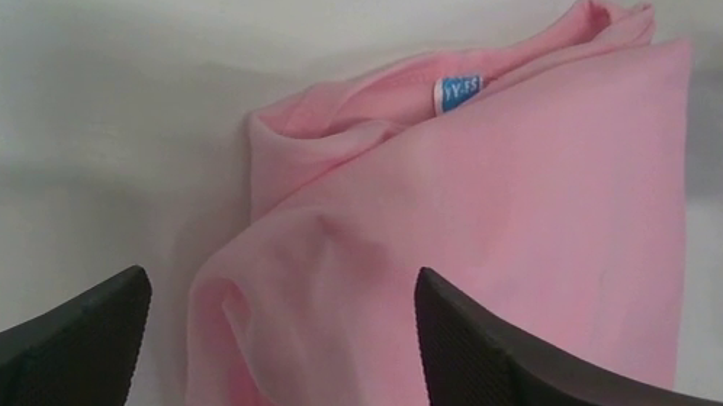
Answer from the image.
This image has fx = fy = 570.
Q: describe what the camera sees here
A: A folded pink cloth lies on a plain pale surface, with two dark gripper fingers reaching in from the bottom of the frame.
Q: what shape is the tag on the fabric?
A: roughly rectangular
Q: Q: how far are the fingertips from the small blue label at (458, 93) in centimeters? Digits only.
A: 12.3
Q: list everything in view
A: A piece of pink fabric, a small blue and white tag, a pale surface and two black gripper fingers.
